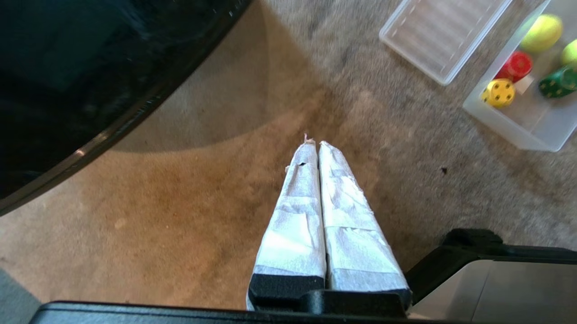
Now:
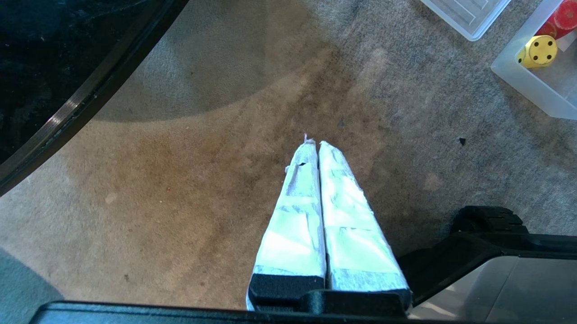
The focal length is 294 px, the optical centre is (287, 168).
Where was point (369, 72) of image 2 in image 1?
[358, 110]
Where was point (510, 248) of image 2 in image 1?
[486, 254]
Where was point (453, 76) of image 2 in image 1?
[431, 114]
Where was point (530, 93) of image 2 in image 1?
[498, 128]
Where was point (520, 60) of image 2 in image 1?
[485, 100]
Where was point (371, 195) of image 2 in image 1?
hidden
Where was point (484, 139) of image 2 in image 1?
[464, 169]
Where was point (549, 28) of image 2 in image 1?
[506, 73]
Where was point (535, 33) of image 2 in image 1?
[494, 77]
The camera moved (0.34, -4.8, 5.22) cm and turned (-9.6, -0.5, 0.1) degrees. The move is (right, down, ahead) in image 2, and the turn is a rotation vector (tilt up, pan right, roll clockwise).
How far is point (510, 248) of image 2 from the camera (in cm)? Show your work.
In image 1: (486, 254)
Lens distortion: small
With the camera's turn undone = (486, 254) rotated by (9.6, 0.5, -0.1) degrees = (483, 203)
Shift in y = 203 - 248 = -45 px
Pixels from centre = 203 - 168 = 35 px
Depth = (focal length · move down - pixels from centre · move ahead) / shift = (294 · (-4.8) - 35 · 5.22) / (-45) = (-1411.2 - 182.7) / (-45) = -1593.9 / (-45) = 35.4 cm
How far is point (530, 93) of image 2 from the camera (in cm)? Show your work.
In image 1: (498, 128)
Lens distortion: small
With the camera's turn undone = (498, 128) rotated by (9.6, 0.5, -0.1) degrees = (510, 75)
Shift in x = 510 - 530 = -20 px
Pixels from centre = 510 - 287 = 223 px
Depth = (focal length · move right - pixels from centre · move ahead) / shift = (294 · 0.34 - 223 · 5.22) / (-20) = (99.96 - 1164.06) / (-20) = -1064.1 / (-20) = 53.2 cm
